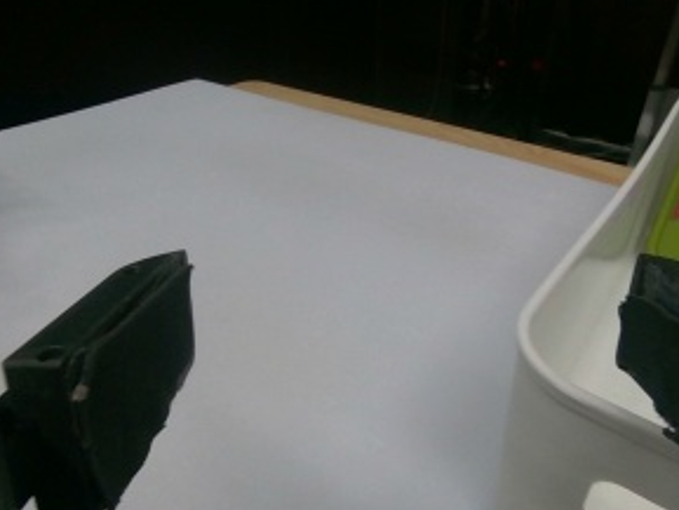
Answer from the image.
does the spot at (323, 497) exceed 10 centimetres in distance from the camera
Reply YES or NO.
YES

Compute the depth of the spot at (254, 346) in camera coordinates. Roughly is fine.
~26 centimetres

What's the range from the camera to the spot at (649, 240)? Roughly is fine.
~29 centimetres

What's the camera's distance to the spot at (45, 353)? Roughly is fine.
~6 centimetres

